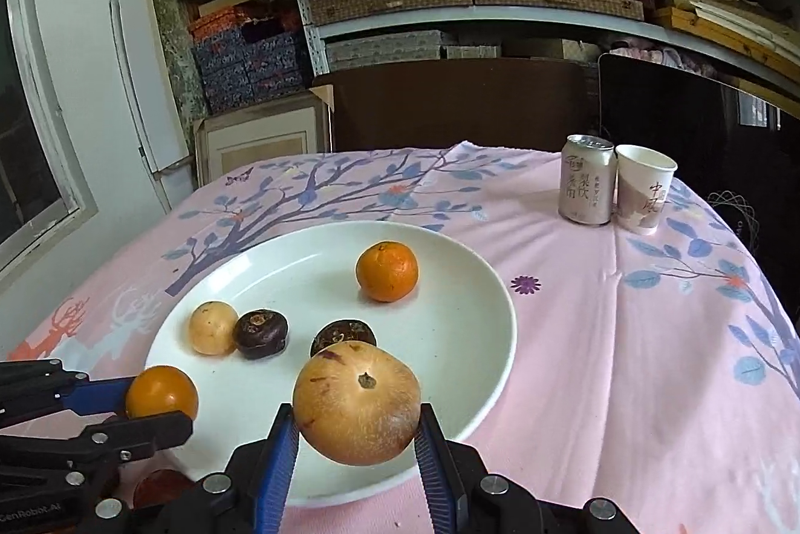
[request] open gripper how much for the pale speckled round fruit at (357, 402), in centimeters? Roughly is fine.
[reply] Close to 4 cm.
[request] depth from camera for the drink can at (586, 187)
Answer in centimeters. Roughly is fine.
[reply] The depth is 32 cm.
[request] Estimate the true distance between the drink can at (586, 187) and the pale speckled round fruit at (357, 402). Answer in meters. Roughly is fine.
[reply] Somewhere around 0.36 m.
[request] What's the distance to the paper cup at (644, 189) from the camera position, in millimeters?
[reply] Estimated at 278 mm.
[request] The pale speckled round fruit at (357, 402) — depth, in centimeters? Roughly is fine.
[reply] The pale speckled round fruit at (357, 402) sits about 11 cm away.
